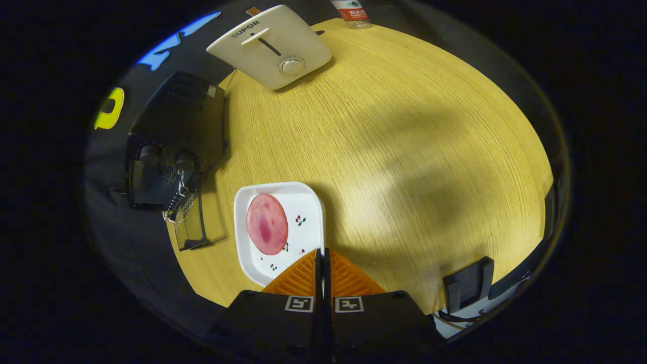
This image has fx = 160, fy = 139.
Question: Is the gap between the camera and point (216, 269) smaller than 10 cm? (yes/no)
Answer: no

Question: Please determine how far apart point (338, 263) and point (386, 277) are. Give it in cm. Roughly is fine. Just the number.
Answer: 5

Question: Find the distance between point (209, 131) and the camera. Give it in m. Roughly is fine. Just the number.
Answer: 0.21

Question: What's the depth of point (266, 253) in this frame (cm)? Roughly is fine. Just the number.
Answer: 18

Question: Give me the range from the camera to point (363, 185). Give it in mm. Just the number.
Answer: 147

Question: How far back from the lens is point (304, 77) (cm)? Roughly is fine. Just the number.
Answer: 21

